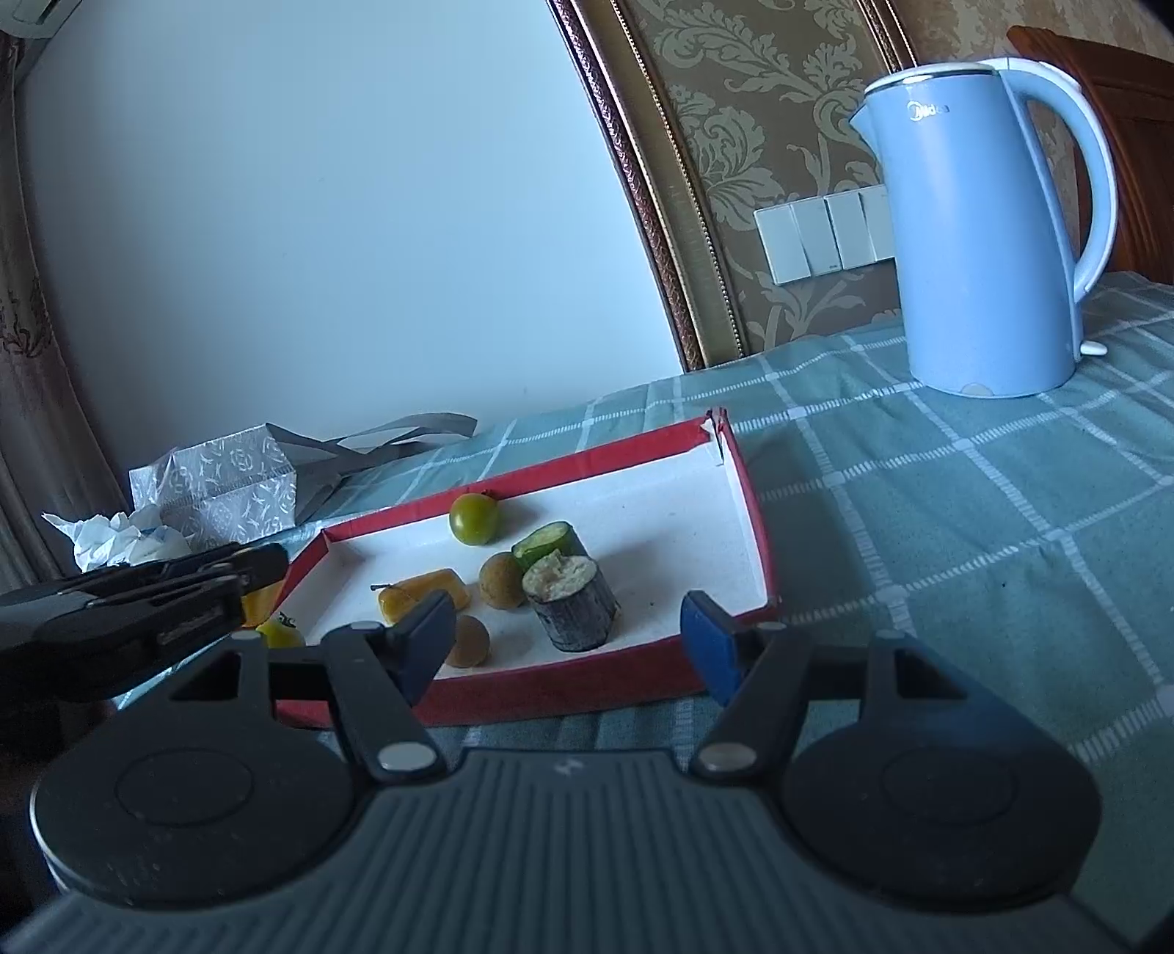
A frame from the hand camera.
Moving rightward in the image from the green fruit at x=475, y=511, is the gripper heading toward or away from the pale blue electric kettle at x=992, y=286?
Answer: Toward.
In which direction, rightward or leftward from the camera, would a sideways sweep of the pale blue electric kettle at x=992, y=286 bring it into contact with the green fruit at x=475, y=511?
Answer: Leftward.
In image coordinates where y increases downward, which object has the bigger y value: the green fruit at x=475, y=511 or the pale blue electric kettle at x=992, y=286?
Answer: The green fruit.
